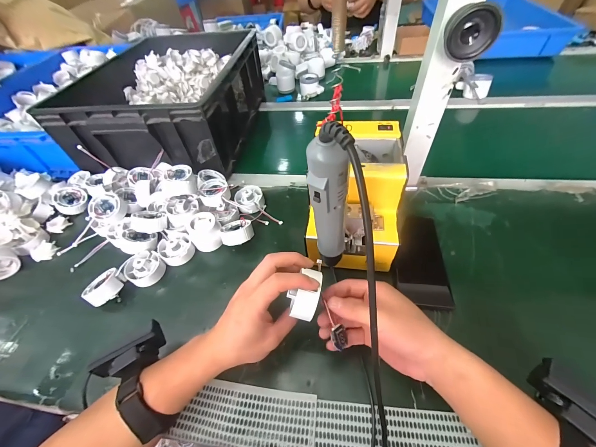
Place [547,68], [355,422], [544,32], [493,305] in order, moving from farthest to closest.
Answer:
[547,68]
[544,32]
[493,305]
[355,422]

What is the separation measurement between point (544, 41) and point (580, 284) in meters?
0.884

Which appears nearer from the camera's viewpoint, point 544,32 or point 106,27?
point 544,32

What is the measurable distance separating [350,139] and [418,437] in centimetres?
30.6

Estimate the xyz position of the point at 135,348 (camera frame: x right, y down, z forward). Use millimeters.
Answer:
(-178, 137, 282)

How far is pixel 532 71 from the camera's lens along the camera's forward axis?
92.0cm

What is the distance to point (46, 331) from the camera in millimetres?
385

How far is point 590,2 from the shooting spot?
163.0cm

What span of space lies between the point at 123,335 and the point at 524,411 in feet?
1.523

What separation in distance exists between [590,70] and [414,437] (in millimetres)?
1305

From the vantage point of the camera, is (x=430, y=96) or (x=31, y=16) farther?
(x=31, y=16)

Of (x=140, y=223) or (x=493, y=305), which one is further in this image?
(x=140, y=223)

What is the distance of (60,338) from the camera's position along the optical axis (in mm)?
372

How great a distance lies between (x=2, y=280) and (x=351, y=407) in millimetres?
610

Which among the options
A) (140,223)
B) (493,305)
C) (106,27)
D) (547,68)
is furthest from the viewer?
(106,27)

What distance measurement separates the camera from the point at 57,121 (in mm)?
513

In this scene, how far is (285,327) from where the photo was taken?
284mm

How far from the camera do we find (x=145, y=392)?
0.257 metres

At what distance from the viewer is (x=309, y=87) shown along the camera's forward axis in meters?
0.775

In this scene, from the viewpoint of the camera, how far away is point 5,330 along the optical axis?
1.251 ft

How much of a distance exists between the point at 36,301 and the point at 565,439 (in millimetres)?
672

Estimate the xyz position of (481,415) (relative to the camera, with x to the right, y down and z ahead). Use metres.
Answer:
(0.166, 0.174, 0.233)

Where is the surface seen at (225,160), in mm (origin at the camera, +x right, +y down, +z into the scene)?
(-155, -135, 549)
